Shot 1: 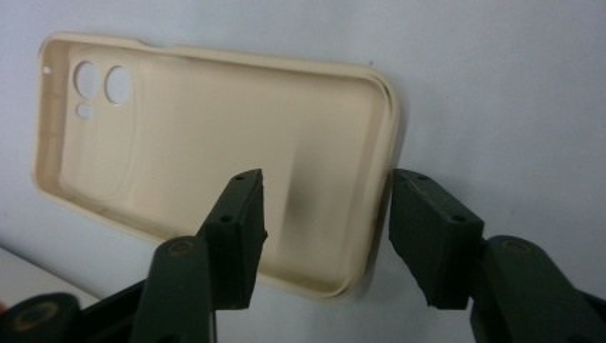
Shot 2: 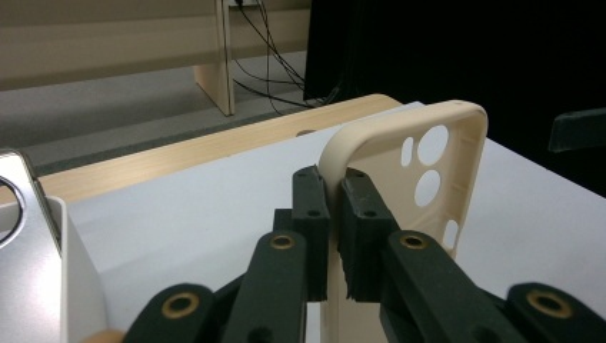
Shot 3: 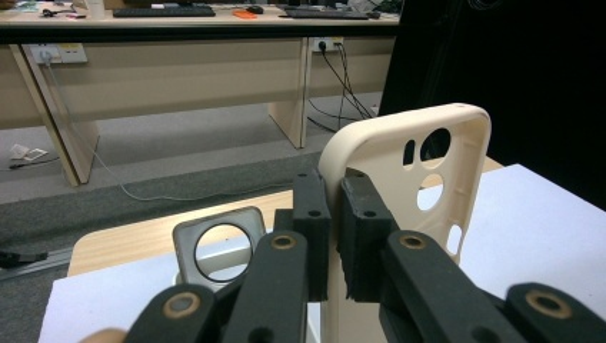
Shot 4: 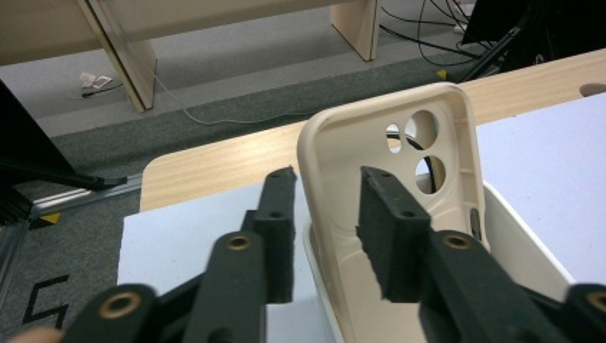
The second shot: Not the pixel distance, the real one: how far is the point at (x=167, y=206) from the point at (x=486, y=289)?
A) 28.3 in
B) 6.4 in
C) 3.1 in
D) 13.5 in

D) 13.5 in

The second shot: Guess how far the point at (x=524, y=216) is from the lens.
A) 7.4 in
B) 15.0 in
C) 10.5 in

B) 15.0 in

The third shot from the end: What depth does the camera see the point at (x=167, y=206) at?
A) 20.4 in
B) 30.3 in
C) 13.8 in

C) 13.8 in

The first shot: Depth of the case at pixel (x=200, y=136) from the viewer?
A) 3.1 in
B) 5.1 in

B) 5.1 in

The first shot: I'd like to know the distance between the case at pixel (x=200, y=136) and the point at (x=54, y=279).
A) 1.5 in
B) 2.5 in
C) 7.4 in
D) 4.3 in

D) 4.3 in

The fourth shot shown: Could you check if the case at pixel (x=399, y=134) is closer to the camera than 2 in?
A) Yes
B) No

B) No

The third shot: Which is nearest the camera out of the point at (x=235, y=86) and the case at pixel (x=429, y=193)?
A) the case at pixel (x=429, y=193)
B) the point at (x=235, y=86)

A) the case at pixel (x=429, y=193)

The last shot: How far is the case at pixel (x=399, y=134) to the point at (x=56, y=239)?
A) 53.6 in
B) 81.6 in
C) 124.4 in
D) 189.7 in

A) 53.6 in

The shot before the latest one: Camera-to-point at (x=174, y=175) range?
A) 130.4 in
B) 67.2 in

B) 67.2 in

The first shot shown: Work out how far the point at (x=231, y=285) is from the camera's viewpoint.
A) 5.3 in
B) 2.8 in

B) 2.8 in

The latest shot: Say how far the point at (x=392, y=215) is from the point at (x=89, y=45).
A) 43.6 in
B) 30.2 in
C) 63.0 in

C) 63.0 in

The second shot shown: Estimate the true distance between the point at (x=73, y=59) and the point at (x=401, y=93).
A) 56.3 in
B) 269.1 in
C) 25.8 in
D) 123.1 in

A) 56.3 in

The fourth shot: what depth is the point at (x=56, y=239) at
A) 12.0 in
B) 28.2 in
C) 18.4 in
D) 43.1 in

D) 43.1 in

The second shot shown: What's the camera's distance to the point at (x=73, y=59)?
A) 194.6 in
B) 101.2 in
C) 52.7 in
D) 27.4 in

C) 52.7 in

